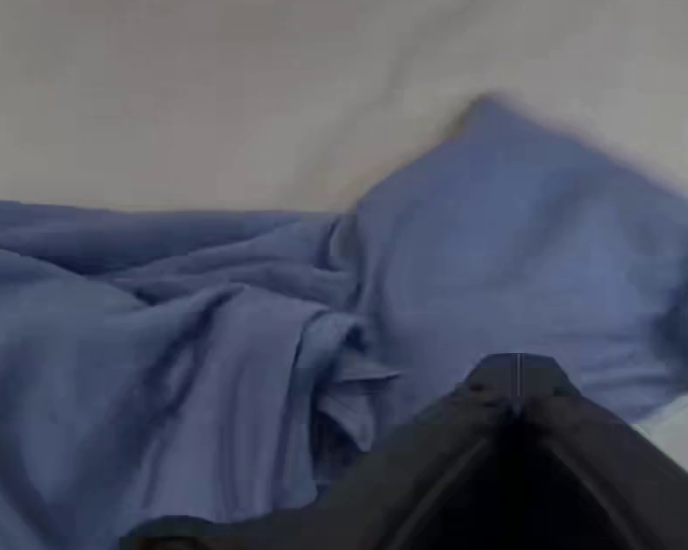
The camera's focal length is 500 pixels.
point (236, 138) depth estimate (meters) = 0.199
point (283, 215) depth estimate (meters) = 0.201
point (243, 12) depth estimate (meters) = 0.210
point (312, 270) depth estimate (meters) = 0.201
